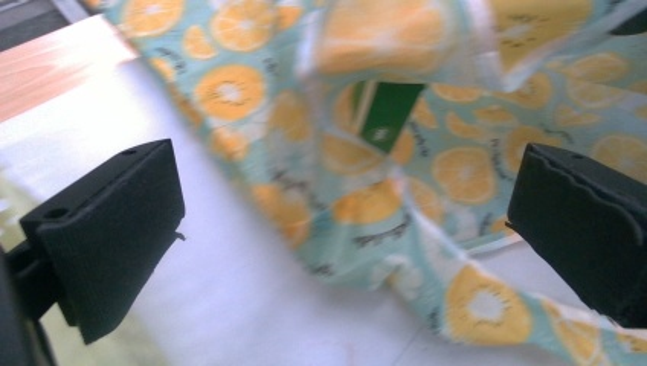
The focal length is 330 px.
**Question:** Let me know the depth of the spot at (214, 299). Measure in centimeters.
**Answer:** Somewhere near 19.6 centimeters.

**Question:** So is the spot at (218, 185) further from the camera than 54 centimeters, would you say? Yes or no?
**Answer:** no

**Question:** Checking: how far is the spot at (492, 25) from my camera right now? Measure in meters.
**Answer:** Somewhere near 0.122 meters.

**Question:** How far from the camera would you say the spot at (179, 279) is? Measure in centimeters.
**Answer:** 19.9 centimeters, roughly.

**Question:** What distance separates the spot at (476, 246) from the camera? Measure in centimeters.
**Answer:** Close to 22.7 centimeters.

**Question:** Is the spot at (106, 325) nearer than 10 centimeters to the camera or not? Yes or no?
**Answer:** yes

